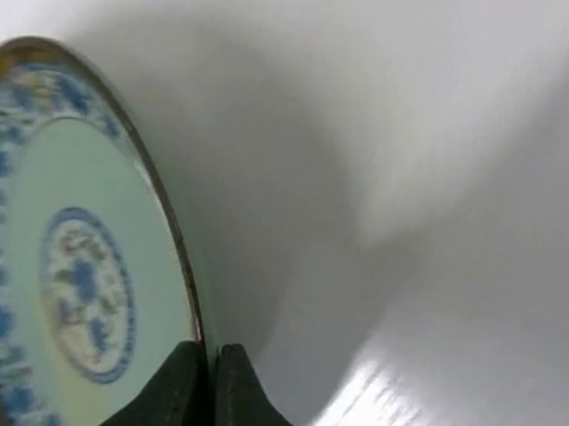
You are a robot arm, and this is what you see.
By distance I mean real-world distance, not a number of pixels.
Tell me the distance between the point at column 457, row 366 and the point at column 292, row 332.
Approx. 1.8 inches
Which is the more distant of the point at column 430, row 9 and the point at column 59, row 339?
The point at column 59, row 339
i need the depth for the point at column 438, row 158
Approx. 6.4 inches
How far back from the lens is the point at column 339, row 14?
Approx. 6.7 inches
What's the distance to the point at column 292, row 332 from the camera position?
Approx. 7.1 inches
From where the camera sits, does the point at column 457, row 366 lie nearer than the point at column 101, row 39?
Yes
